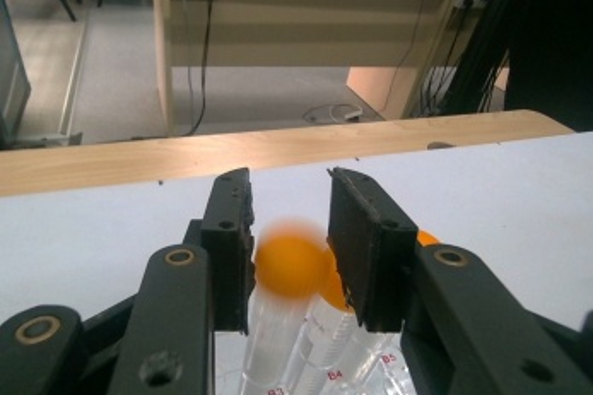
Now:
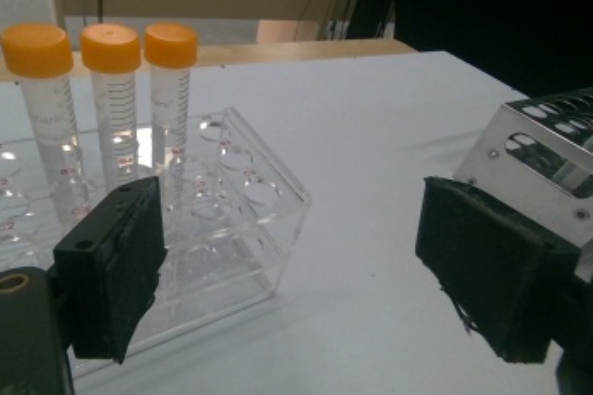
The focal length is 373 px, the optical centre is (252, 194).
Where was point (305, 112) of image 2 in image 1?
[458, 222]
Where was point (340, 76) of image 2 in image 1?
[489, 169]
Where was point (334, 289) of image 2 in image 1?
out of view
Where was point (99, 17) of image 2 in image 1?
[203, 68]
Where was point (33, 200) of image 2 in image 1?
out of view
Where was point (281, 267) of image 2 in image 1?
out of view
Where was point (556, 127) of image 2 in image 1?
out of view
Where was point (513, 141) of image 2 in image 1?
out of view
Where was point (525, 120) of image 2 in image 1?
out of view
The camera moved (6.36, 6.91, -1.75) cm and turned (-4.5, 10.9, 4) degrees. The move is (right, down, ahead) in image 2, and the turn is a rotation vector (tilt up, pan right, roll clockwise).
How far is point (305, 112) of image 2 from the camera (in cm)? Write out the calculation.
Same point in image 1: (458, 222)
Lens distortion: small
With the camera's turn undone = (458, 222) rotated by (4.5, -10.9, -4) degrees = (373, 181)
Disparity in y = 181 - 112 = 69 px
Pixels from centre = 181 - 194 = -13 px
Depth = (focal length · move down - pixels from centre · move ahead) / disparity = (373 · 6.91 - (-13) · (-1.75)) / 69 = (2577.43 - 22.75) / 69 = 2554.68 / 69 = 37.0 cm
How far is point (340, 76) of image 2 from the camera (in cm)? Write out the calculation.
Same point in image 1: (489, 169)
Lens distortion: small
With the camera's turn undone = (489, 169) rotated by (4.5, -10.9, -4) degrees = (398, 130)
Disparity in x = 398 - 340 = 58 px
Pixels from centre = 398 - 252 = 146 px
Depth = (focal length · move right - pixels from centre · move ahead) / disparity = (373 · 6.36 - 146 · (-1.75)) / 58 = (2372.28 - (-255.5)) / 58 = 2627.78 / 58 = 45.3 cm
